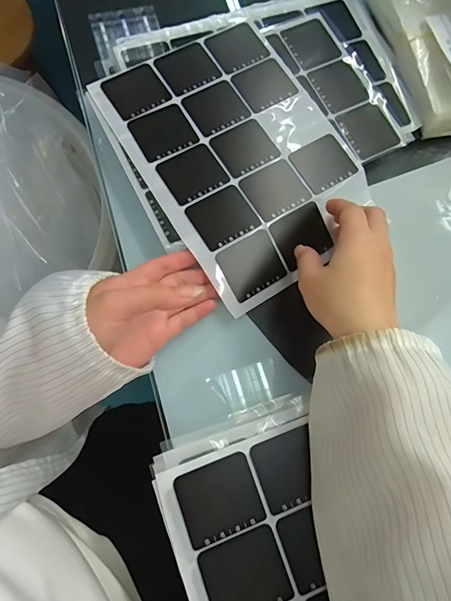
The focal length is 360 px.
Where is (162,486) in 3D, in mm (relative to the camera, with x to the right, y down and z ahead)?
(-45, 133, 257)

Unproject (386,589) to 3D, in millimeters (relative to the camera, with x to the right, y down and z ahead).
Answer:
(85, 153, 191)

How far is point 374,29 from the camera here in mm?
402

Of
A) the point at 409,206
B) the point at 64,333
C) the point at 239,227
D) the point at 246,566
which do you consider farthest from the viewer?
the point at 409,206

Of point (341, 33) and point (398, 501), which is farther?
point (341, 33)

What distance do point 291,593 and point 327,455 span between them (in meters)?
0.099

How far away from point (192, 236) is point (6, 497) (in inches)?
9.41

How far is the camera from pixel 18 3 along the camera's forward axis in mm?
731

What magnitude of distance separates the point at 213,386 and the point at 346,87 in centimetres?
33.5

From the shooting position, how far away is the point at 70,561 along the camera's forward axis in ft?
0.891

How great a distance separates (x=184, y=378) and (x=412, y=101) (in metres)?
0.362

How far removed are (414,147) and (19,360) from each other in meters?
0.437

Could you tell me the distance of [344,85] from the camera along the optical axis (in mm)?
378

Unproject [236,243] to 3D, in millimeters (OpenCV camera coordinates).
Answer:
(10, -51, 324)

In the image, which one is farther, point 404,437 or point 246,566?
point 246,566

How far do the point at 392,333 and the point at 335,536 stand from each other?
5.44 inches

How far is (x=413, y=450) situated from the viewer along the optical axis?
0.192 meters

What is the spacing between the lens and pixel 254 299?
0.329 m

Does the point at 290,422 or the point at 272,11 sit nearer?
the point at 290,422

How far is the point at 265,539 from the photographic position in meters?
0.254

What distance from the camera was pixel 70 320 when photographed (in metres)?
0.227

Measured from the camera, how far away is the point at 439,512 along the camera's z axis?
0.180 meters

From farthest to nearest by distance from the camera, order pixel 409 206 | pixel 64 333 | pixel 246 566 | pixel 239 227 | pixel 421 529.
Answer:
pixel 409 206
pixel 239 227
pixel 246 566
pixel 64 333
pixel 421 529
